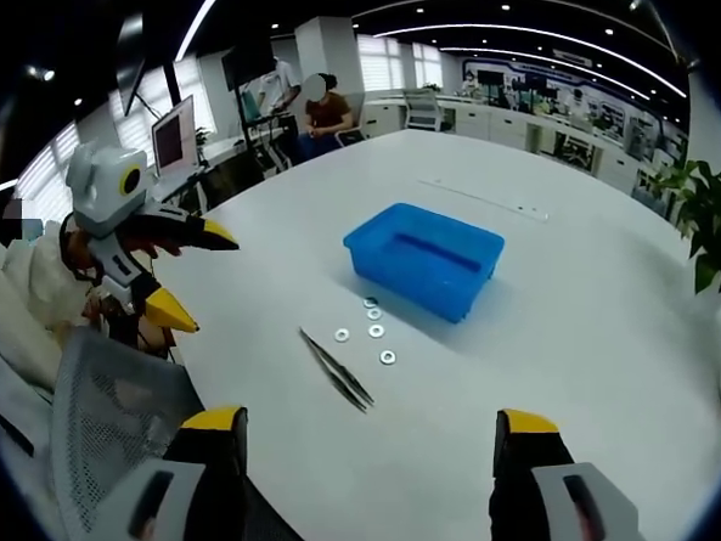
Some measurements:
From the camera, how far is the spot at pixel (420, 313)? (Unit: cm) No need to be exact.
=> 28 cm
From where this photo was taken, how far away is the spot at pixel (539, 379)? (Unit: cm) No need to be exact.
=> 19 cm
Tell me whether the spot at pixel (193, 288) is closer to the camera than the spot at pixel (578, 189).
=> yes
Can you tell how far the spot at pixel (416, 249) is from the camera? (Unit: cm) No need to be exact.
=> 36 cm
Please compare the spot at pixel (438, 483) and the spot at pixel (355, 218) and say which is nearer to the camera.
=> the spot at pixel (438, 483)
Give me the direct distance from the spot at pixel (539, 379) to the spot at pixel (193, 288). (Unit: cm) No need to be exact.
=> 50 cm
